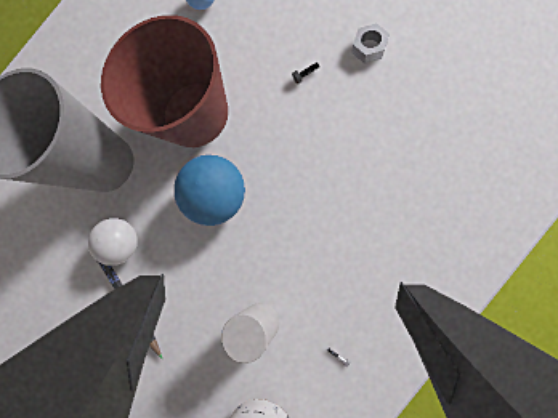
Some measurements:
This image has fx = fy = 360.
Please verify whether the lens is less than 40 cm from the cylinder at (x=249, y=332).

yes

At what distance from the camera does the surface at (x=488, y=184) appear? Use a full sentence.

The surface at (x=488, y=184) appears at a camera distance of 28.4 cm.

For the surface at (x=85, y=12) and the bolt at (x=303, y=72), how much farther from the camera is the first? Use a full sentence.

The depth of the surface at (x=85, y=12) minus the depth of the bolt at (x=303, y=72) comes out to 5.0 cm.

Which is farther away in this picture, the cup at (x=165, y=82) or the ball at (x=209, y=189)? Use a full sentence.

Comparing the ball at (x=209, y=189) and the cup at (x=165, y=82), the more distant object is the cup.

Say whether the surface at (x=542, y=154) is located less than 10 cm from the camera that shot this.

no

